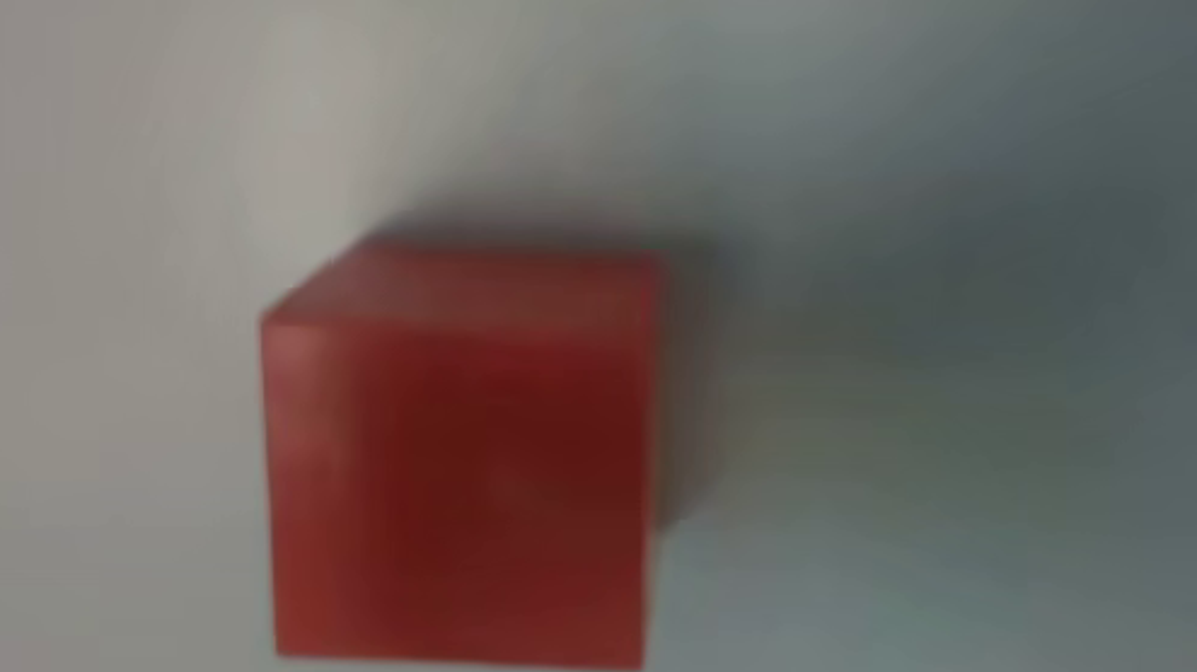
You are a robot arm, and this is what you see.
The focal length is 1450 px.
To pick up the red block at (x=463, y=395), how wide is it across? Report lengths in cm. 3.7 cm
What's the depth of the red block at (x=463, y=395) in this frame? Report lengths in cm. 14.2 cm
